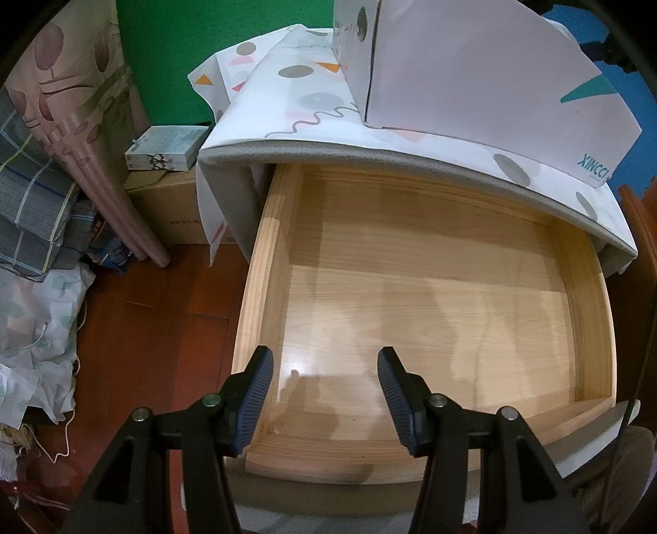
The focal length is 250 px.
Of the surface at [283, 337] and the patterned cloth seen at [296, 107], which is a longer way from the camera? That's the surface at [283, 337].
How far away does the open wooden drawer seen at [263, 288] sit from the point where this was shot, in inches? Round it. It's roughly 6 in from the lens.
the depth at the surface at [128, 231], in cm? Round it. About 39 cm.
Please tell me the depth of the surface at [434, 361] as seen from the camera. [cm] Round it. That's 21 cm.
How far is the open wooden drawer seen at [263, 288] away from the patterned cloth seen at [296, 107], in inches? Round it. 5 in
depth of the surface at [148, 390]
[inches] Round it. It's roughly 17 in from the lens.
